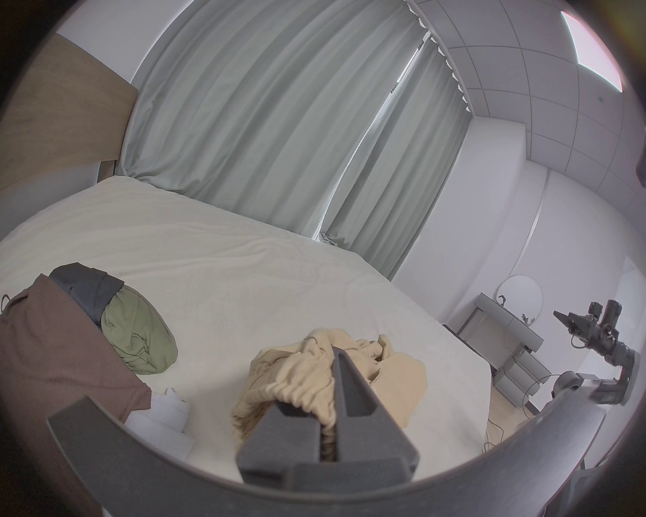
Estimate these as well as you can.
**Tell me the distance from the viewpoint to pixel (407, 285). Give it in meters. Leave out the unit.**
2.062

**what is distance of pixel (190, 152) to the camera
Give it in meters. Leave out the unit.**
0.732

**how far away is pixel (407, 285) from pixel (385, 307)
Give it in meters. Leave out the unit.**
1.499

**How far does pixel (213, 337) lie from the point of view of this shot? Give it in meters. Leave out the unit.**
0.261

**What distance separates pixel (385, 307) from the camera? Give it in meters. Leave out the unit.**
0.787

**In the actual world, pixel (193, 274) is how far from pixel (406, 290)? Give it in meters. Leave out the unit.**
2.218

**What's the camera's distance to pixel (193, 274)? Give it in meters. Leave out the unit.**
0.365

